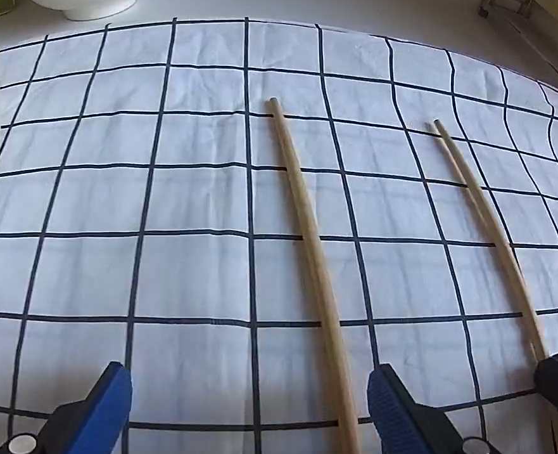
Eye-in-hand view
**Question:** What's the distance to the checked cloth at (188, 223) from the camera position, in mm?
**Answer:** It's 163 mm away.

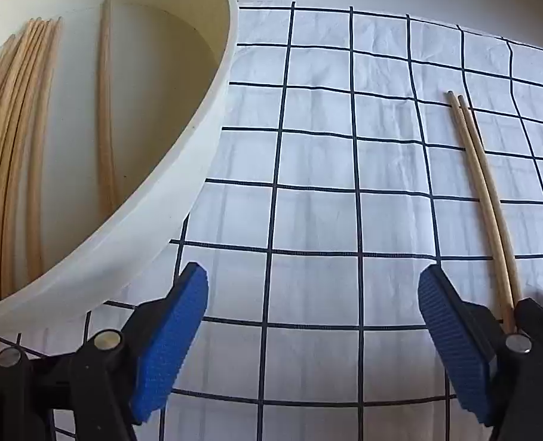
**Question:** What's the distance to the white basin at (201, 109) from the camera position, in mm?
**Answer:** It's 129 mm away.

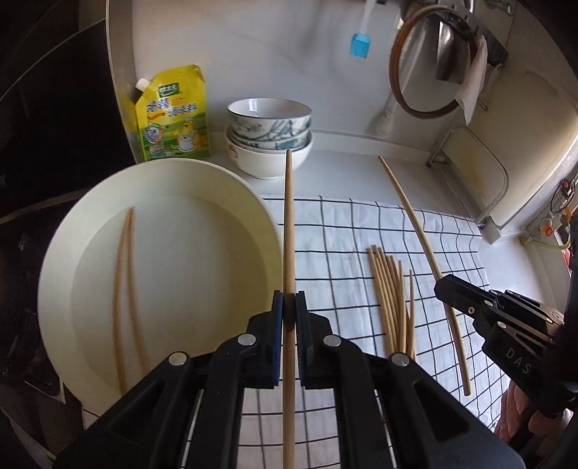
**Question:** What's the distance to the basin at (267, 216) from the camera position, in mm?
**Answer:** It's 212 mm away.

